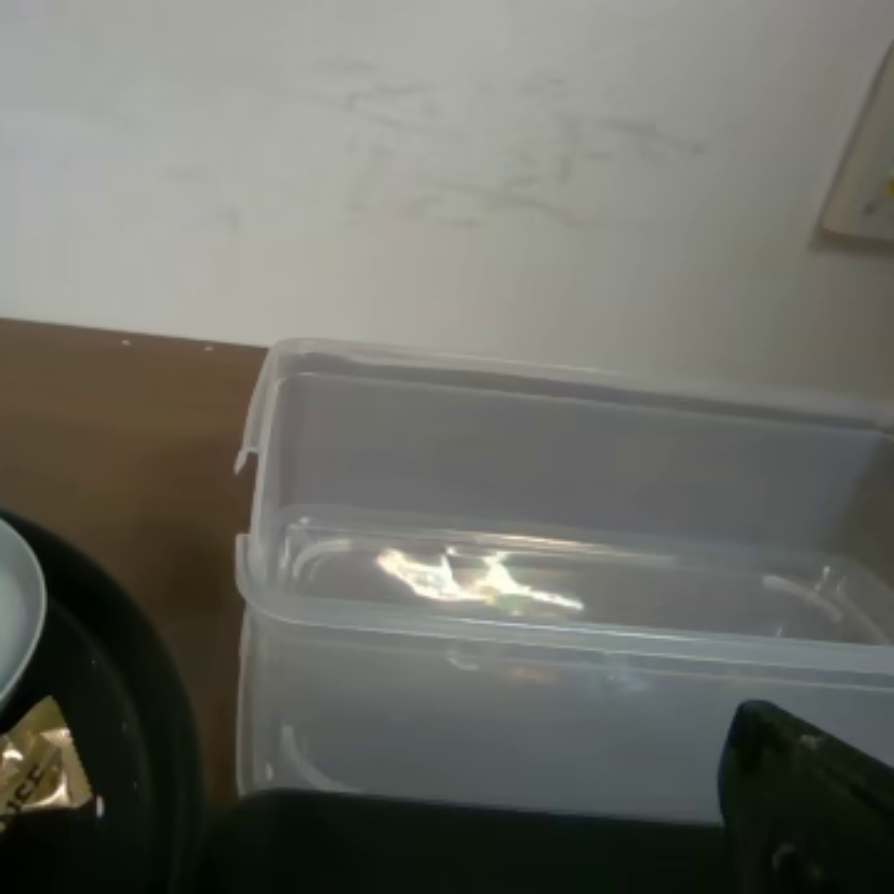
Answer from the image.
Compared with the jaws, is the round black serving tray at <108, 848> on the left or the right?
left

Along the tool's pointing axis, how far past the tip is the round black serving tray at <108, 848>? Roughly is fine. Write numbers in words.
four inches

